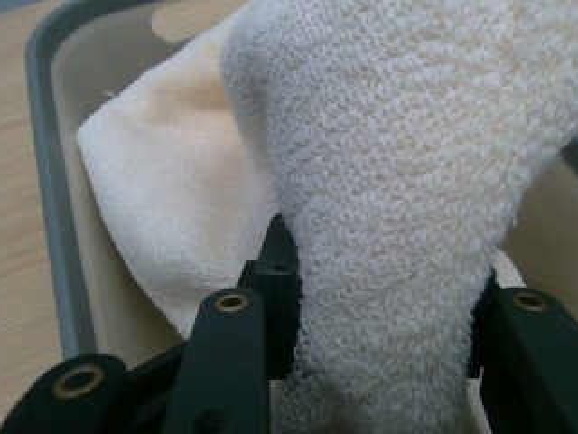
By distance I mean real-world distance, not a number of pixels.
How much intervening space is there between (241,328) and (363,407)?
29 millimetres

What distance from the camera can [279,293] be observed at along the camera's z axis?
7.9 cm

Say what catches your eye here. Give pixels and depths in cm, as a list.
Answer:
- towel (387, 181): 6.9 cm
- bin (47, 181): 15.3 cm

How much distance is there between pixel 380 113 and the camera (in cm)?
7.0

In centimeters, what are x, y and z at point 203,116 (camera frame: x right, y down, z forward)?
(-4.5, -5.4, 21.3)

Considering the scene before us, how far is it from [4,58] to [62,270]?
29.2cm

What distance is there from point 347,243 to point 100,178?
0.14 metres

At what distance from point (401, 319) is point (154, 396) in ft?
0.15

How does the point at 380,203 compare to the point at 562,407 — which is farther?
the point at 380,203

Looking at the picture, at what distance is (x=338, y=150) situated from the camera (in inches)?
2.95

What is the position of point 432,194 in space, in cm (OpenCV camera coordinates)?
(2.5, -0.4, 6.7)

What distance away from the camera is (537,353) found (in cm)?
5.8

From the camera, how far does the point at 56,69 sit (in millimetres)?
200

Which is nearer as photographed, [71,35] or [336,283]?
[336,283]

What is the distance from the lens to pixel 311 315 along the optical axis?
0.08 meters

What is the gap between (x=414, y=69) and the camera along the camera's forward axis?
0.07 m

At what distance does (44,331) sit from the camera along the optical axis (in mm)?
224

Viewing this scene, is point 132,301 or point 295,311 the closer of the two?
point 295,311
